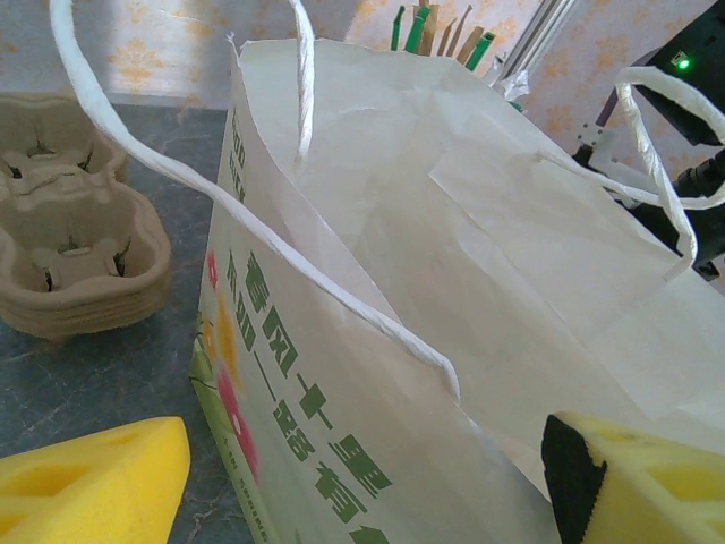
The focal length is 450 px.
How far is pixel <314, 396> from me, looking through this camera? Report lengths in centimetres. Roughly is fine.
15 cm from the camera.
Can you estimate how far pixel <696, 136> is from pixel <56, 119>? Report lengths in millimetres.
The distance is about 468 mm.
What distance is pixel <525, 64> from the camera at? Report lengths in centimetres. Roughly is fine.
Roughly 80 cm.
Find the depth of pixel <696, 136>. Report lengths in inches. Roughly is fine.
Its depth is about 11 in.
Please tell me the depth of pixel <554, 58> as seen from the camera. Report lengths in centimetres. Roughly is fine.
Roughly 77 cm.
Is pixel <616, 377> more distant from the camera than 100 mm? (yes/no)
yes
